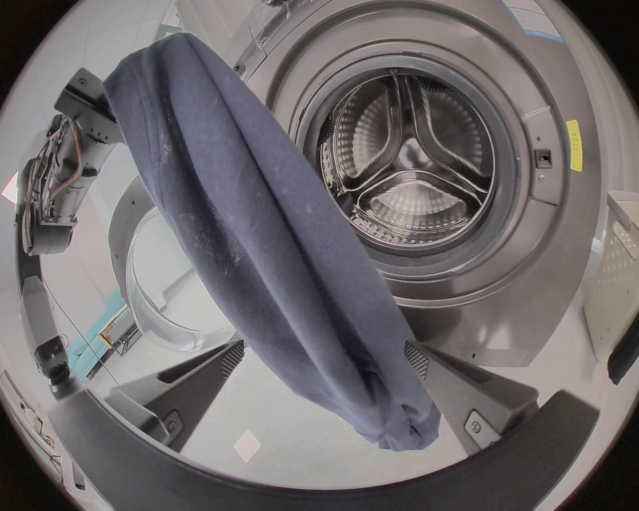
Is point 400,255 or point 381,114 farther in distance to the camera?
point 381,114

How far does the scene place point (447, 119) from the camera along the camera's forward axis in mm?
285

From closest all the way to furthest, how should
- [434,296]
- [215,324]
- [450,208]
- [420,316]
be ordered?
[434,296], [420,316], [215,324], [450,208]

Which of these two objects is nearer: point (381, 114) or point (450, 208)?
point (381, 114)

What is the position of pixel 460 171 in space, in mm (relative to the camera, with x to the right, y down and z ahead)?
(359, -216, 340)

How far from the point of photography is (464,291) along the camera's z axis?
22.5 cm

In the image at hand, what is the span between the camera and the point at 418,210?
0.465 meters

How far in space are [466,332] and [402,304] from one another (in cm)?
14.8

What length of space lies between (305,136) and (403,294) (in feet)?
1.061

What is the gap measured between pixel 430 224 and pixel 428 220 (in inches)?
0.59

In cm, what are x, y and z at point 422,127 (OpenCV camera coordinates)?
(24.9, -31.2, 32.4)

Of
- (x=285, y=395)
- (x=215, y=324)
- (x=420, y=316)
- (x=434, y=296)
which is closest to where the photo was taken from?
(x=434, y=296)

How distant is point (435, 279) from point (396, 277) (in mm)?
67

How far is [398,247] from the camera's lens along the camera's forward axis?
33.2cm

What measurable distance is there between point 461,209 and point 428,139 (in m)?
0.211

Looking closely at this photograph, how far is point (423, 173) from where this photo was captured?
400 millimetres

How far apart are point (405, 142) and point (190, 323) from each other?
0.696m

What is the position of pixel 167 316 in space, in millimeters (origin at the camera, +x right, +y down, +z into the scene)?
(-359, 145, 310)

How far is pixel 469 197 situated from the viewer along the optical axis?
1.184ft

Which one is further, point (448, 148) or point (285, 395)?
point (285, 395)

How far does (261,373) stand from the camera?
56.9 cm

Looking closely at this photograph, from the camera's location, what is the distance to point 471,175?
1.081ft

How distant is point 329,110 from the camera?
0.208m
